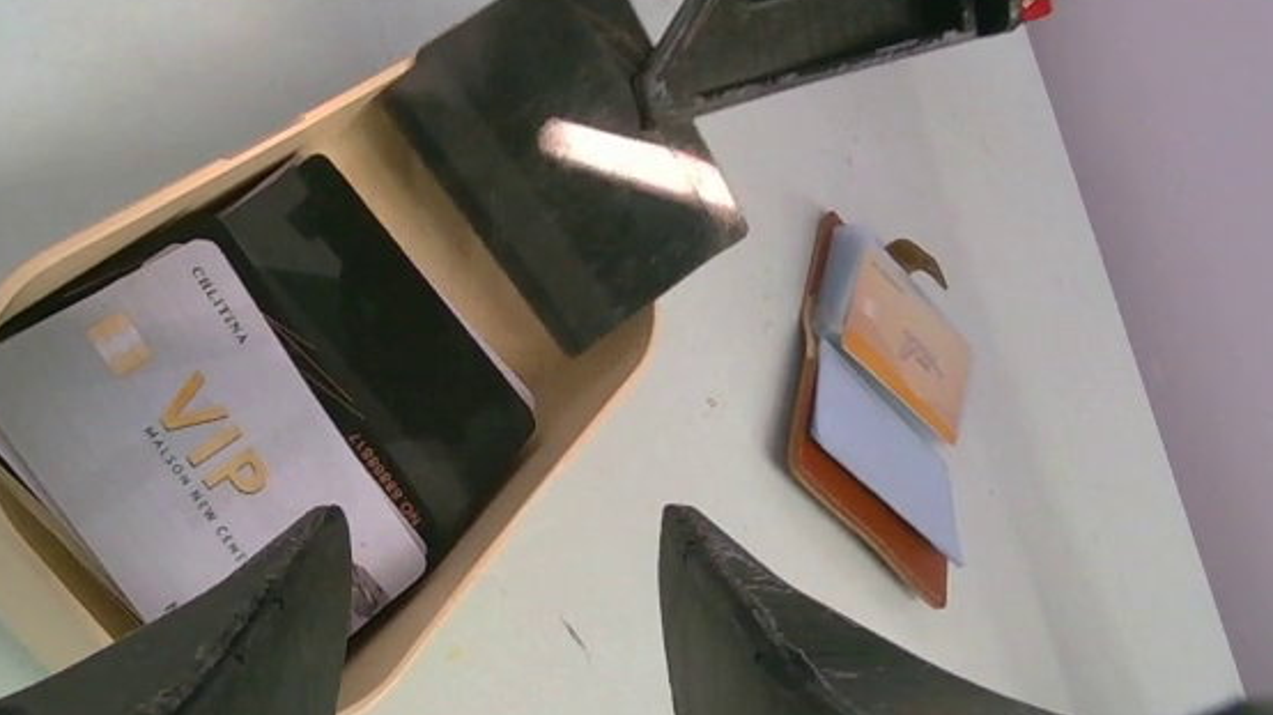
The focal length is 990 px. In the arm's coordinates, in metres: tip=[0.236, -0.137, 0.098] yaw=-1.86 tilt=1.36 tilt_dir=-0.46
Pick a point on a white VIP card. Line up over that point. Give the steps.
White VIP card: at (152, 412)
Spot straight below the gripper: (225, 629)
Gap right in the picture ≈ -0.032 m
Gap up in the picture ≈ 0.034 m
Picture right, in the arm's axes = (cos(yaw), sin(yaw)) = (cos(-1.86), sin(-1.86)) = (-0.285, -0.958)
Picture up, in the arm's axes = (-sin(yaw), cos(yaw)) = (0.958, -0.285)
Move = gap right × picture right + gap up × picture up = -0.032 × (-0.285, -0.958) + 0.034 × (0.958, -0.285) = (0.042, 0.021) m
New position = tip + move = (0.236, -0.137) + (0.042, 0.021) = (0.278, -0.116) m
Length of the move = √(0.042² + 0.021²) = 0.047 m
Lined up already (within 0.02 m)? 0.047 ≥ 0.02, so no
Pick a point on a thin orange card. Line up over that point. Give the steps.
Thin orange card: at (904, 343)
Spot straight below the gripper: (225, 629)
Gap right in the picture ≈ 0.282 m
Gap up in the picture ≈ 0.156 m
Picture right, in the arm's axes = (cos(yaw), sin(yaw)) = (cos(-1.86), sin(-1.86)) = (-0.285, -0.958)
Picture up, in the arm's axes = (-sin(yaw), cos(yaw)) = (0.958, -0.285)
Move = gap right × picture right + gap up × picture up = 0.282 × (-0.285, -0.958) + 0.156 × (0.958, -0.285) = (0.069, -0.315) m
New position = tip + move = (0.236, -0.137) + (0.069, -0.315) = (0.305, -0.452) m
Length of the move = √(0.069² + (-0.315)²) = 0.322 m
Lined up already (within 0.02 m)? 0.322 ≥ 0.02, so no
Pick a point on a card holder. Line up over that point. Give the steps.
Card holder: at (904, 550)
Spot straight below the gripper: (225, 629)
Gap right in the picture ≈ 0.266 m
Gap up in the picture ≈ 0.063 m
Picture right, in the arm's axes = (cos(yaw), sin(yaw)) = (cos(-1.86), sin(-1.86)) = (-0.285, -0.958)
Picture up, in the arm's axes = (-sin(yaw), cos(yaw)) = (0.958, -0.285)
Move = gap right × picture right + gap up × picture up = 0.266 × (-0.285, -0.958) + 0.063 × (0.958, -0.285) = (-0.015, -0.273) m
New position = tip + move = (0.236, -0.137) + (-0.015, -0.273) = (0.221, -0.410) m
Length of the move = √((-0.015)² + (-0.273)²) = 0.273 m
Lined up already (within 0.02 m)? 0.273 ≥ 0.02, so no
